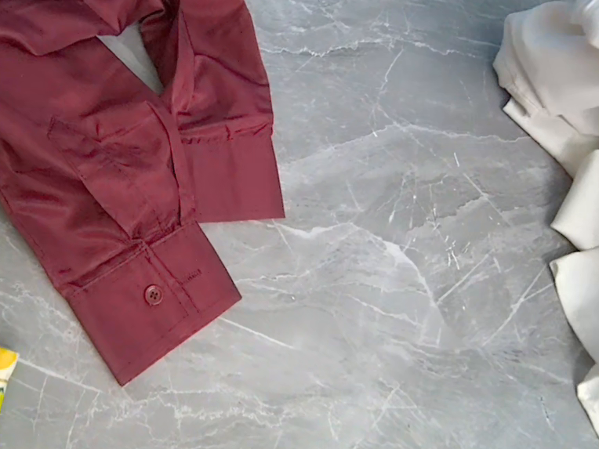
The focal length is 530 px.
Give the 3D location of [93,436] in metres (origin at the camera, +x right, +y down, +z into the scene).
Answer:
(-0.117, 0.112, 0.286)

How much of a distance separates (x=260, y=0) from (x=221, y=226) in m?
0.208

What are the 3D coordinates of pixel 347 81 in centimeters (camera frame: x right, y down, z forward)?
(3.6, -11.3, 45.8)

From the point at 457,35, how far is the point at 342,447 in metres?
0.366

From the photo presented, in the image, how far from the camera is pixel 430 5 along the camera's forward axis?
53.3 centimetres

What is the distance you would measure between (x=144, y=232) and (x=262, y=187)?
0.311 ft

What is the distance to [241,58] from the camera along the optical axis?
1.318ft

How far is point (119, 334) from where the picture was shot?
0.306 metres

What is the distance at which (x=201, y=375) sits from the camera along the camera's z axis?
323mm

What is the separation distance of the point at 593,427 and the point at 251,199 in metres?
0.273

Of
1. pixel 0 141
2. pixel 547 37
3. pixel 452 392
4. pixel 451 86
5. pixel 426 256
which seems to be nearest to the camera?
pixel 0 141

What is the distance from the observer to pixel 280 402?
0.338 meters

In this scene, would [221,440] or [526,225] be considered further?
[526,225]

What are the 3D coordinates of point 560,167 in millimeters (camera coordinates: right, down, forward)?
(213, -48, 512)

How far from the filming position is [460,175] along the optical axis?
466mm

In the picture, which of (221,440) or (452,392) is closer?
(221,440)

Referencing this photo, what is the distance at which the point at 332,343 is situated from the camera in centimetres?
36.7

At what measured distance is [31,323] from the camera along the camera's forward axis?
0.291 meters

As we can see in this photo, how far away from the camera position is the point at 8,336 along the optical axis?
283 millimetres

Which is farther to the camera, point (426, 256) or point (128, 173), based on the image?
point (426, 256)

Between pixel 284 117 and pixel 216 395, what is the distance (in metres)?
0.205

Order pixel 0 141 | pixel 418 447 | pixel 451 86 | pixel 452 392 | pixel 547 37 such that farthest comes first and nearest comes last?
pixel 451 86
pixel 547 37
pixel 452 392
pixel 418 447
pixel 0 141

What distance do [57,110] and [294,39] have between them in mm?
223
